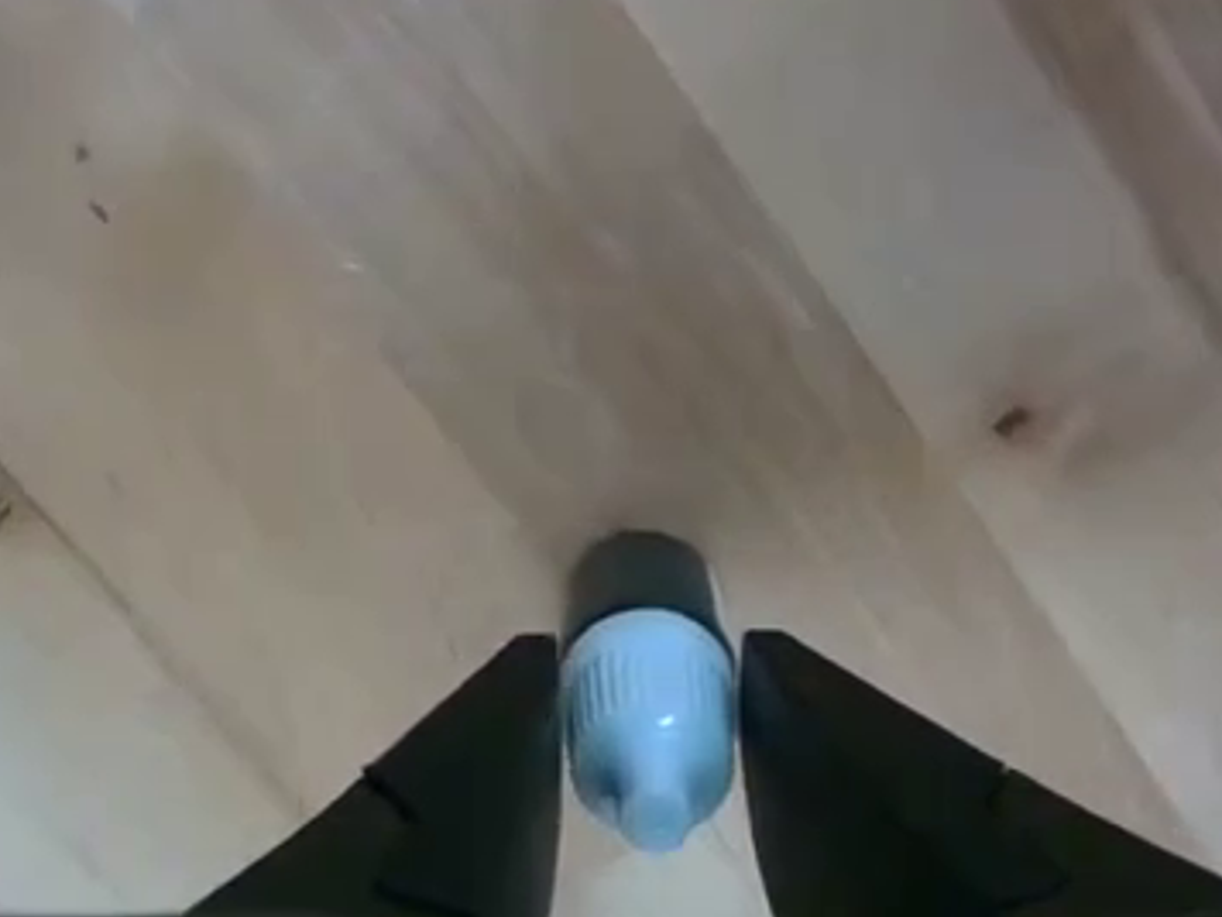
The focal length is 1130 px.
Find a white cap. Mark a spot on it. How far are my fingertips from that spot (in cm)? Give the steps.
Where the fingertips would meet: pixel (674, 694), depth ≈ 10.9 cm
White cap: pixel (647, 678), depth ≈ 10.0 cm
Ahead = object depth − fingertip depth = 10.0 − 10.9 = -0.9 cm
Right of the fingertips ≈ -0.3 cm
Down from the fingertips ≈ -0.3 cm
Distance = √(ahead² + right² + down²) = √((-0.9)² + (-0.3)² + (-0.3)²) = 1.0 cm
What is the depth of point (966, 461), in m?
0.13
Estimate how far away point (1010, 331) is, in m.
0.12
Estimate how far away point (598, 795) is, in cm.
9.8
